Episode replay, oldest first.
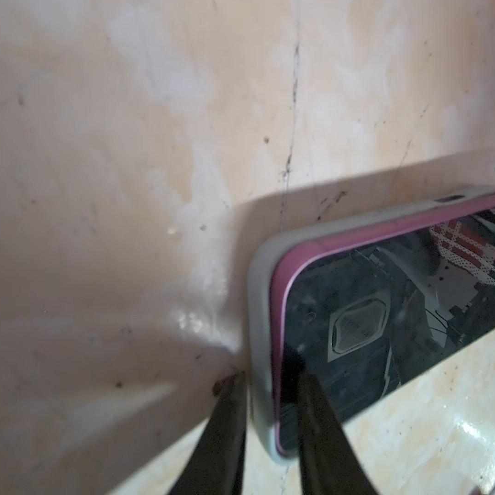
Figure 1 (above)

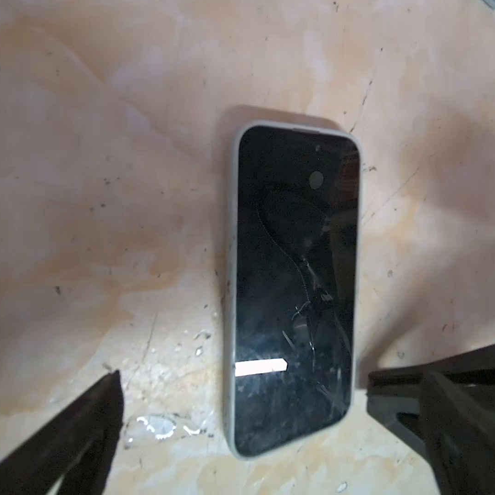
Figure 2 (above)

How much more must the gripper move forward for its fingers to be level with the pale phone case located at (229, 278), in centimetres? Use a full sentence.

To be level with the pale phone case located at (229, 278), the gripper must still advance 5.3 centimeters.

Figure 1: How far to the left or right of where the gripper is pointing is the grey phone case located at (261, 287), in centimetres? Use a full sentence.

To line the gripper up with the grey phone case located at (261, 287), it needs to move 0.2 centimeters to the left.

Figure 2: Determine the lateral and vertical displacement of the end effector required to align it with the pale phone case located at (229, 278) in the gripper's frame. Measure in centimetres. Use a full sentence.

To point right at the pale phone case located at (229, 278), I need to shift 1.8 centimeters to the left and 0.1 centimeters up.

